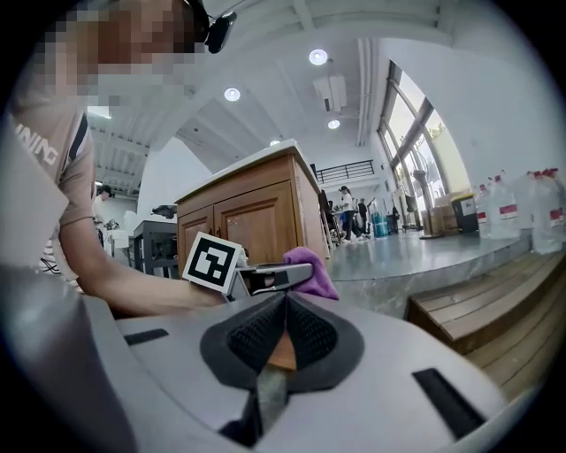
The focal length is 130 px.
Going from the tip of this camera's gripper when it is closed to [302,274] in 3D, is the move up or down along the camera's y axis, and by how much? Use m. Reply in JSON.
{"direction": "down", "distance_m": 0.023}

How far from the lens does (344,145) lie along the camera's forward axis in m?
5.725

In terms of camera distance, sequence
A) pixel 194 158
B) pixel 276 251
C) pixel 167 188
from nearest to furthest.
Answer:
pixel 276 251
pixel 167 188
pixel 194 158

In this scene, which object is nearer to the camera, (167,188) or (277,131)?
(167,188)

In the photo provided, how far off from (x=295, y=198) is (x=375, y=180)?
261.50 inches

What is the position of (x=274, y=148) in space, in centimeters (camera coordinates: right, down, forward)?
(-3.0, -20.0, 31.2)

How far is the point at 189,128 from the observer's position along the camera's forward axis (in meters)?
4.631

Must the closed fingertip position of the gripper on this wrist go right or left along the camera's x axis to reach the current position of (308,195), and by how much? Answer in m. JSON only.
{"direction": "right", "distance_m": 0.073}

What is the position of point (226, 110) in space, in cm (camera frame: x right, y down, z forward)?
(-254.3, -498.5, 436.0)

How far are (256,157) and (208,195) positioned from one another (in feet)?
0.775

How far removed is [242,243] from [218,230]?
0.101 m

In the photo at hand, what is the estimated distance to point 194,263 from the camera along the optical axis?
146 mm

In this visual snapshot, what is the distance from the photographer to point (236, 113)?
4685 mm

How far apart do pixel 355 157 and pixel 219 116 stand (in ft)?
21.599

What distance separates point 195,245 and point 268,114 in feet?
22.908

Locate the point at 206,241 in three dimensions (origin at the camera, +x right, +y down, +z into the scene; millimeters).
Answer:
(-104, 20, 158)

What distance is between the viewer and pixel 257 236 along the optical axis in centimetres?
34.5

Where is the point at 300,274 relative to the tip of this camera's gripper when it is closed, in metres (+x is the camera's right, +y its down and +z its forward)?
(0.029, 0.022, 0.094)

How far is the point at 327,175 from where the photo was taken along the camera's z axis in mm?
6216

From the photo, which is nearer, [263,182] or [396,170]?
[263,182]

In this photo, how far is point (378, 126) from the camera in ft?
13.536

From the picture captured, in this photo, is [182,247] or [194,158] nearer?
[182,247]

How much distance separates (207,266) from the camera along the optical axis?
0.489 ft

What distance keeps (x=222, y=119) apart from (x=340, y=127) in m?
5.564

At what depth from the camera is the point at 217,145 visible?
6.390 meters

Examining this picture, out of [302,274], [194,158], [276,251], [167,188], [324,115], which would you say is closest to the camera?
[302,274]

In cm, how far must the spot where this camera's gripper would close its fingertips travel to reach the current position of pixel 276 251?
21.4
